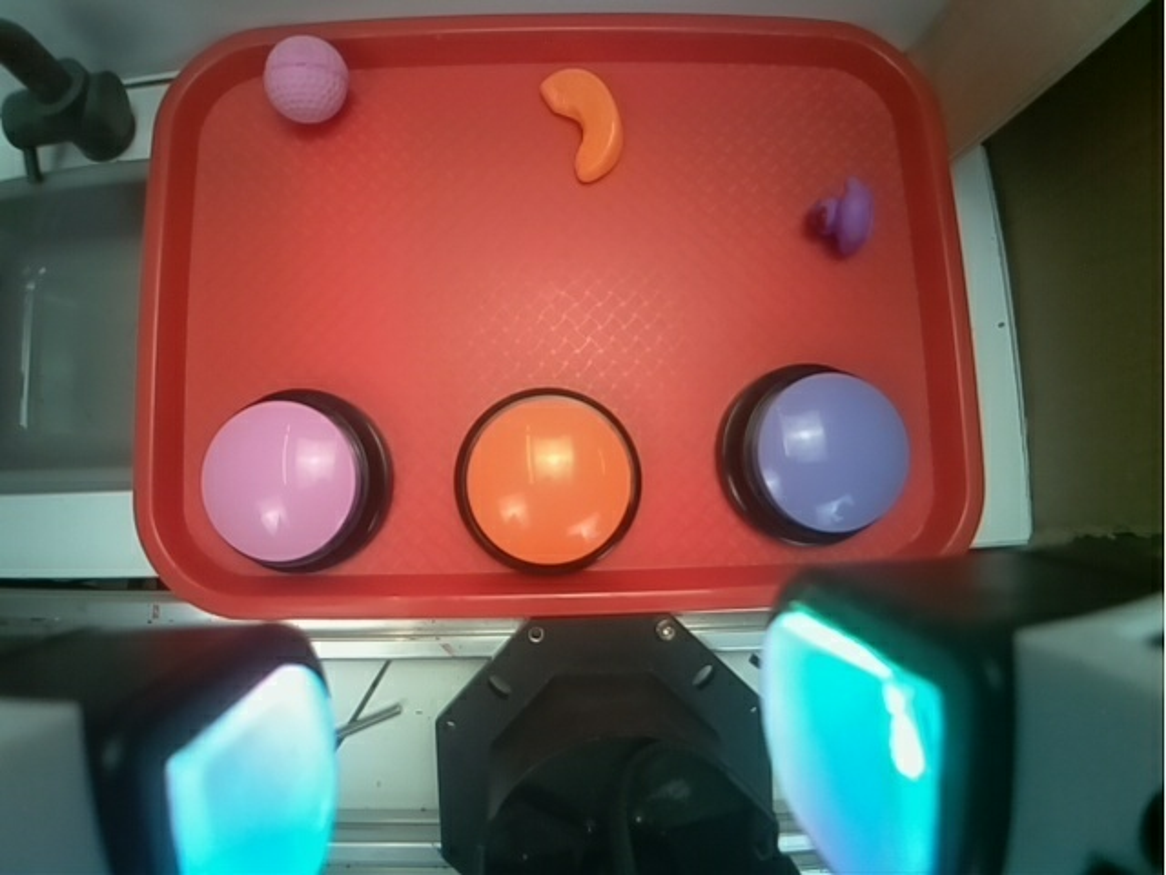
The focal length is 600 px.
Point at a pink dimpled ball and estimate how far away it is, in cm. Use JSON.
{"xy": [306, 77], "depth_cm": 28.7}
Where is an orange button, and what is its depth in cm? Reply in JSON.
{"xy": [549, 478], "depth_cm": 25.9}
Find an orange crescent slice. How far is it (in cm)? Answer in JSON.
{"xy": [587, 123], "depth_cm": 30.5}
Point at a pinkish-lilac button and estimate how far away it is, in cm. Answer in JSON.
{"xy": [283, 482], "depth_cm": 25.5}
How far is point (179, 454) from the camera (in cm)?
29.4
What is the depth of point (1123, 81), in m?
0.228
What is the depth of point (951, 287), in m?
0.295
